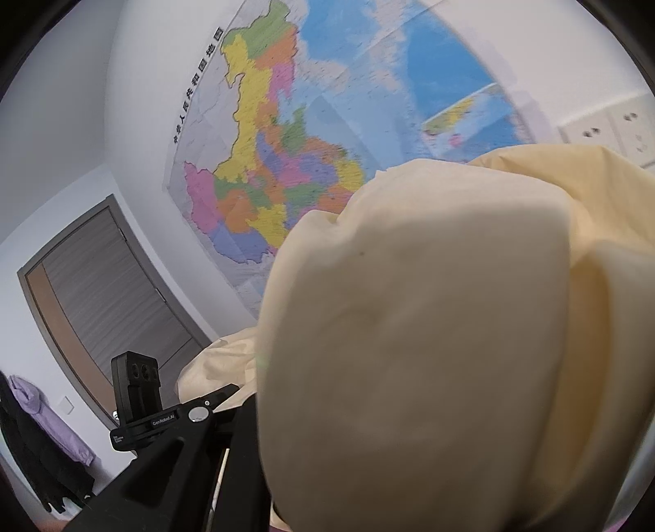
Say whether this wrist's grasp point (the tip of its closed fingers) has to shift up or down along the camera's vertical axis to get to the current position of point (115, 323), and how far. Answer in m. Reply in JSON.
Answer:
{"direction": "down", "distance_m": 0.221}

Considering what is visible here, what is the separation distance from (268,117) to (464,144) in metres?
0.328

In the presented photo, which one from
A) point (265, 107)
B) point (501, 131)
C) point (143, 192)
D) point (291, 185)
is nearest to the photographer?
point (501, 131)

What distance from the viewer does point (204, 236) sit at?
0.768 metres

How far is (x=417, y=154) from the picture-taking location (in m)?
0.297

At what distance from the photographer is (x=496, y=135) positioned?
8.60 inches

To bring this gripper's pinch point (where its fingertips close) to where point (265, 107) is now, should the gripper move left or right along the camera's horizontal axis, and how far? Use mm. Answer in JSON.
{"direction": "left", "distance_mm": 112}

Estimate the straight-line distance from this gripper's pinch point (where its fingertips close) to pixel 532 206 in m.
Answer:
0.121

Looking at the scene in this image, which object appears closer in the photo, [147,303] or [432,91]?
[432,91]

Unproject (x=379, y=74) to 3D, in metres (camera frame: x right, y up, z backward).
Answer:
(0.068, 0.268, -0.245)

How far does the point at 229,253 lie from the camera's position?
2.441 ft

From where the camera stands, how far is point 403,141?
0.296 m

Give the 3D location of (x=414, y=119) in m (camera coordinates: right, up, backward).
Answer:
(0.113, 0.207, -0.266)

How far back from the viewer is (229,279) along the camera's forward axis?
0.850 metres

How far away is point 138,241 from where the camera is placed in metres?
1.240

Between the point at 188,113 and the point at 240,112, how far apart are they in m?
0.217

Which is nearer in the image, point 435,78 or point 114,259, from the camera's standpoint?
point 435,78

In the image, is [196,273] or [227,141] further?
[196,273]

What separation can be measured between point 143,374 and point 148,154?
0.879 m

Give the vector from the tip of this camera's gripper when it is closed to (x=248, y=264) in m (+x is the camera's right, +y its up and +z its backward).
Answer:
(-0.233, 0.081, -0.593)

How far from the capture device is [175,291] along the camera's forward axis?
1287 millimetres

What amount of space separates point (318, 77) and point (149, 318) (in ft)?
4.817

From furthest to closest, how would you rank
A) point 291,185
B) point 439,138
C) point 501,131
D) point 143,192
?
point 143,192 > point 291,185 > point 439,138 > point 501,131

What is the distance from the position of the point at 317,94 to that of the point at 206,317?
126.8cm

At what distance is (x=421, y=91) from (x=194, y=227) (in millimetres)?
793

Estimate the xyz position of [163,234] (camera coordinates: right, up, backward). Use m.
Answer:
(-0.778, 0.216, -1.014)

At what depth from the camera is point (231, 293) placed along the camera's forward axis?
898mm
